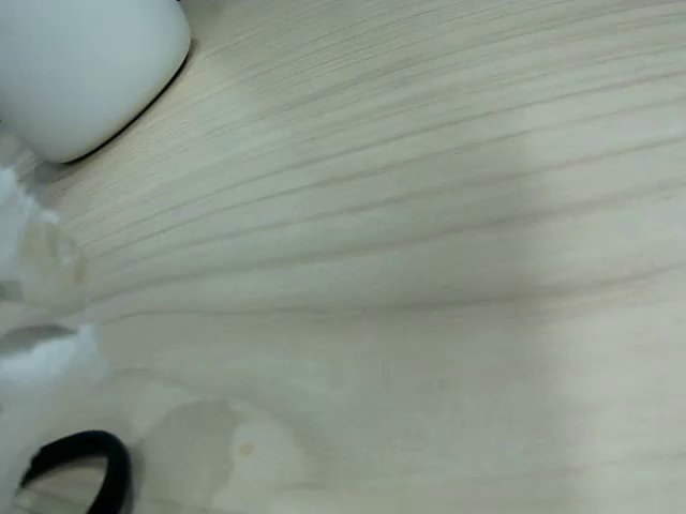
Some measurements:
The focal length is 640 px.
Please report the distance between the lens and the point at (627, 467). Round it.
Answer: 2 inches
Say how far the point at (45, 404) is from the point at (627, 467). Round it.
Answer: 4 inches
What's the camera's distance to the point at (645, 229)? Round it.
Answer: 3 inches
farther from camera: the point at (617, 217) or the point at (45, 404)?
Answer: The point at (45, 404)
From where this photo was taken, how far away is the point at (566, 360)? Round it.
Answer: 3 inches
